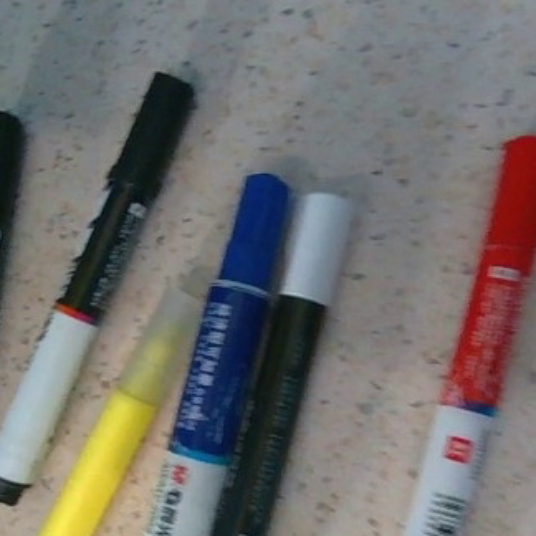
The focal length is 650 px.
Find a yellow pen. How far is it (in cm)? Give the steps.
Pixel: (149, 373)
Opposite edges: (100, 415), (142, 437)
Size in pixels = sqrt((142 - 100)^2 + (437 - 415)^2) = 47 px
Physical size: about 1.5 cm
Depth = focal length * physical size / size in pixels = 650 * 1.5 / 47 = 20.7 cm
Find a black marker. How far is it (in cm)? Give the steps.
Pixel: (323, 220)
Opposite edges: (241, 432), (288, 444)
Size in pixels = sqrt((288 - 241)^2 + (444 - 432)^2) = 49 px
Physical size: about 1.4 cm
Depth = focal length * physical size / size in pixels = 650 * 1.4 / 49 = 18.6 cm
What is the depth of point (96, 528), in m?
0.209
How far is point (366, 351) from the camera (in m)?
0.192
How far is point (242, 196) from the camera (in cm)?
19.2
